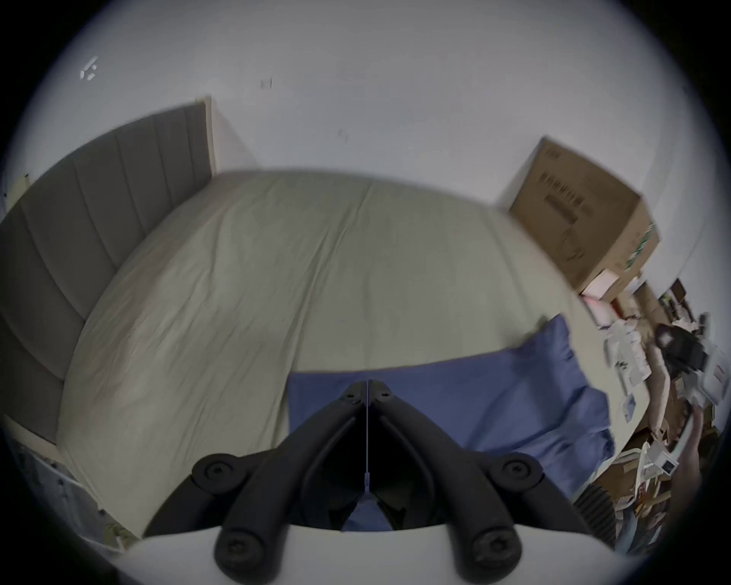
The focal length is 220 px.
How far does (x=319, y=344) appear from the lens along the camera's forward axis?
12.06 inches

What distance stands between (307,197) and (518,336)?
675 mm

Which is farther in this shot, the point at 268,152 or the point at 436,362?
the point at 268,152

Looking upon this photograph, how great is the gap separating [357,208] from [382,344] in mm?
433

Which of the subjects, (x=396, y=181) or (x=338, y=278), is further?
(x=396, y=181)

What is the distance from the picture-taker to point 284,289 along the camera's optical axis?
363mm

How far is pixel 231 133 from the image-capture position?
633 mm

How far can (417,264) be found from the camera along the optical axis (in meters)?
0.471

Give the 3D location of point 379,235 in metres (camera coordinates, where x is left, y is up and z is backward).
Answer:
(-0.035, 0.144, -0.523)

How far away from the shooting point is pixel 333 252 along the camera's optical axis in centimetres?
45.1

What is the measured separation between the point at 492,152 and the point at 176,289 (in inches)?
48.34

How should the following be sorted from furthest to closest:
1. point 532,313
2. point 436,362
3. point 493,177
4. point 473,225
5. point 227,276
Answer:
point 493,177 → point 473,225 → point 532,313 → point 227,276 → point 436,362

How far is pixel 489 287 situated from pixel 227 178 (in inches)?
39.42

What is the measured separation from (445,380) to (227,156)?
3.670 feet

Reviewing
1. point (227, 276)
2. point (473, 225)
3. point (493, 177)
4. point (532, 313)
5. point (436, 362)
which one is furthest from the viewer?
point (493, 177)

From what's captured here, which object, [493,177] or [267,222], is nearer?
[267,222]

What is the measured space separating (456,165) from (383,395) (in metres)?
1.043

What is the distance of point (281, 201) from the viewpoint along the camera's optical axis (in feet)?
1.899

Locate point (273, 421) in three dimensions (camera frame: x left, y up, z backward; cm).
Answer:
(11.4, -15.9, -22.2)

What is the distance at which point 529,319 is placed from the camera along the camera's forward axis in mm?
418

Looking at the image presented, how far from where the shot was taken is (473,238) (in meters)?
0.616

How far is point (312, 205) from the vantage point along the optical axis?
584 millimetres

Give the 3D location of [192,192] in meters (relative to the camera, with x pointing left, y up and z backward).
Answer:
(0.660, 0.384, -0.595)
